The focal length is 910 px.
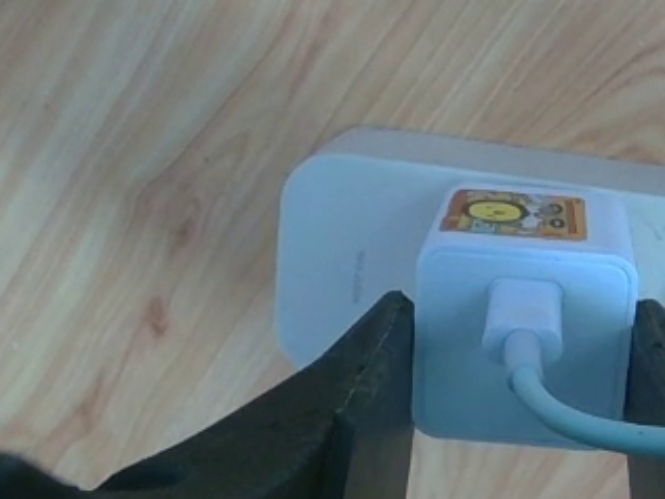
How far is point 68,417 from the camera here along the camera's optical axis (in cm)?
23.7

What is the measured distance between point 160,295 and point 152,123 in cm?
4.0

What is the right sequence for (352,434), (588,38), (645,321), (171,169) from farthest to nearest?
1. (171,169)
2. (588,38)
3. (645,321)
4. (352,434)

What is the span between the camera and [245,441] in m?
0.088

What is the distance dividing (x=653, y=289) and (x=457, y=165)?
43 millimetres

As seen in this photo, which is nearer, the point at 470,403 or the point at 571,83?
the point at 470,403

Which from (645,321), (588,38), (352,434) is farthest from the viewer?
(588,38)

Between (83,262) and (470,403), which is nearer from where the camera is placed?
(470,403)

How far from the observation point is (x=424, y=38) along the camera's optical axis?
0.187 meters

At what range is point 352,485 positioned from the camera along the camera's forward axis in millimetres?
89

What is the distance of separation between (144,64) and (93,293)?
55mm

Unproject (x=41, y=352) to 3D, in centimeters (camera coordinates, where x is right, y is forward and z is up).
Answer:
(-6.6, 23.4, -2.4)

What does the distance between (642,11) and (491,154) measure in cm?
4.2

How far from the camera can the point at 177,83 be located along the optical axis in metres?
0.205

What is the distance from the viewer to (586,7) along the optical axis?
0.577 ft

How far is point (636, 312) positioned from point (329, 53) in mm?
94

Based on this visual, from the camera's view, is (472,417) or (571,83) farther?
(571,83)

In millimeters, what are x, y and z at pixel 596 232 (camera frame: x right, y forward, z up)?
(40, 134, 2)

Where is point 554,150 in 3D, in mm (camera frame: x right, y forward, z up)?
(47, 185, 21)

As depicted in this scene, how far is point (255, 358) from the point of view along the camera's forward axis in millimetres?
219

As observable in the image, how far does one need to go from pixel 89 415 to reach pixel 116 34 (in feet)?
0.299

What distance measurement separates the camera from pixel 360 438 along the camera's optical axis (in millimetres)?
93

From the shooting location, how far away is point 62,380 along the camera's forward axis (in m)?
0.235
